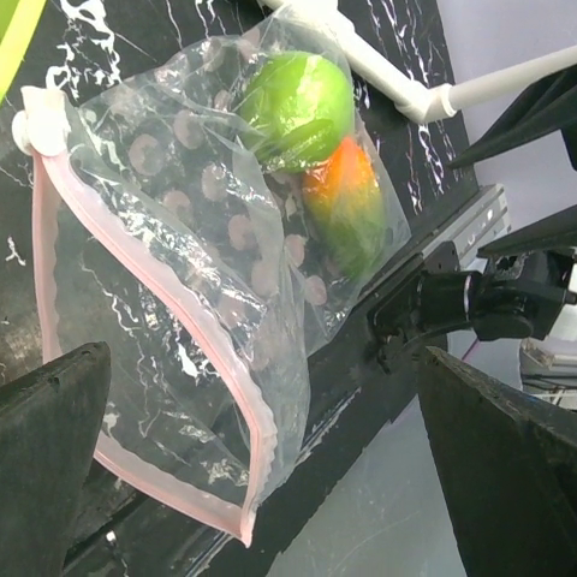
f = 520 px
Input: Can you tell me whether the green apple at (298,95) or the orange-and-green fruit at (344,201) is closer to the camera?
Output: The green apple
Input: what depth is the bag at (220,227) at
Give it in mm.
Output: 369 mm
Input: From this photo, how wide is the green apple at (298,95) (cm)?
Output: 7.9 cm
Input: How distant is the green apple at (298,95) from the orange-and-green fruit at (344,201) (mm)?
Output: 96 mm
